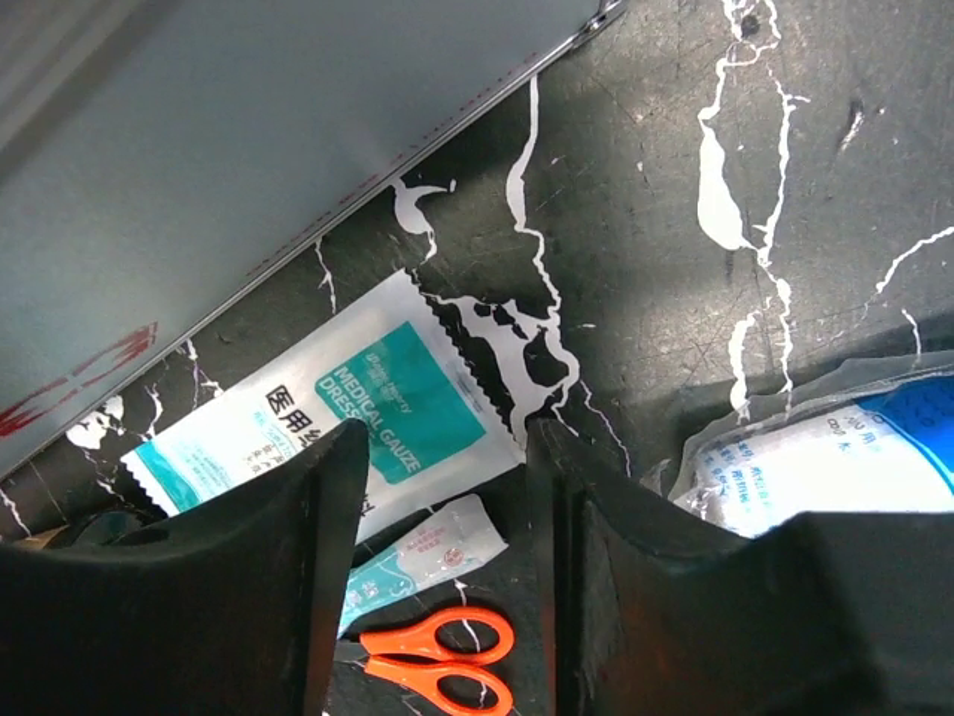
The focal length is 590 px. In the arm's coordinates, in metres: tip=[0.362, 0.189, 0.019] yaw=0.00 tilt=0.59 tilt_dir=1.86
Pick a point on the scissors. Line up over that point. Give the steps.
Scissors: at (415, 640)
Where the gripper would land: (448, 424)
Offset right in the picture ≈ -0.011 m
Offset up in the picture ≈ -0.072 m
Picture right, in the arm's axes = (cos(yaw), sin(yaw)) = (cos(0.00), sin(0.00)) = (1.000, 0.000)
Picture up, in the arm's axes = (-sin(yaw), cos(yaw)) = (0.000, 1.000)
Move = offset right * picture right + offset up * picture up = -0.011 * (1.000, 0.000) + (-0.072) * (0.000, 1.000) = (-0.011, -0.072) m
Goal = tip + move = (0.362, 0.189) + (-0.011, -0.072) = (0.351, 0.117) m
Distance to move = sqrt((-0.011)^2 + (-0.072)^2) = 0.073 m
Lined up before the move (within 0.02 m)? 0.073 >= 0.02, so no
